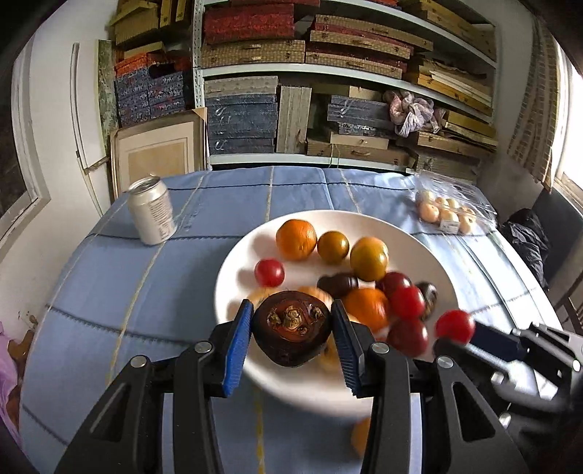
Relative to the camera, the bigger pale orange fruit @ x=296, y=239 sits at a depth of 25 centimeters.
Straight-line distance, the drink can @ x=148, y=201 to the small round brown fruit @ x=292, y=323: 26 centimeters.
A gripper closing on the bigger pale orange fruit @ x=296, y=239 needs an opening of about 5 centimeters.
